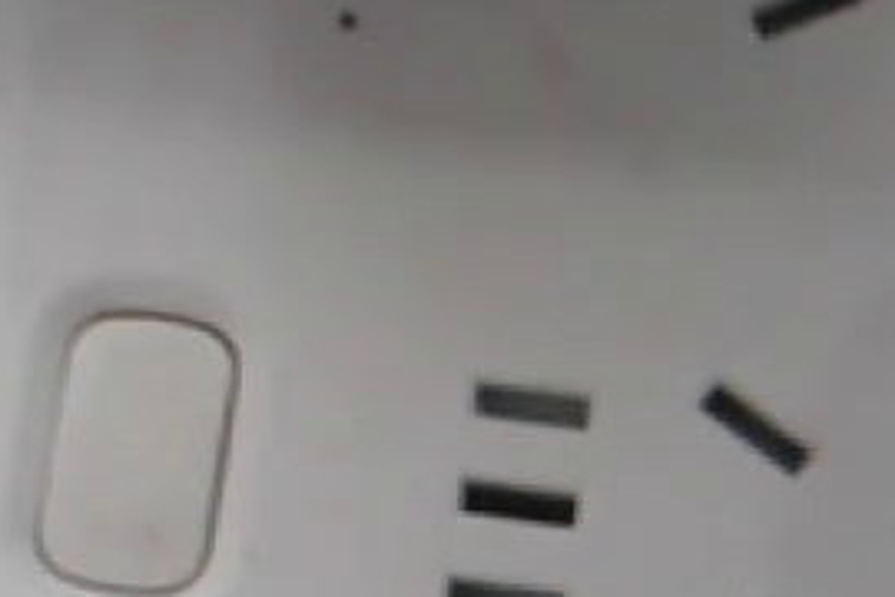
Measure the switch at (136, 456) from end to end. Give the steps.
True size ~ 1.7 cm
Opposite edges: (117, 588), (158, 316)
Size in pixels = sqrt((158 - 117)**2 + (588 - 316)**2) = 275 px
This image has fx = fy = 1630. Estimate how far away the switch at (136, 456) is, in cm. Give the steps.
Depth = focal length * true size / size in pixels = 1630 * 1.7 / 275 = 10.1 cm
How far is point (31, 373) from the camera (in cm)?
10.1
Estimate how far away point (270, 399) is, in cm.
10.0
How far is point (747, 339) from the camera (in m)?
0.100
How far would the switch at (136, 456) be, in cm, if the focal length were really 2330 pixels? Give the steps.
Depth = focal length * true size / size in pixels = 2330 * 1.7 / 275 = 14.4 cm
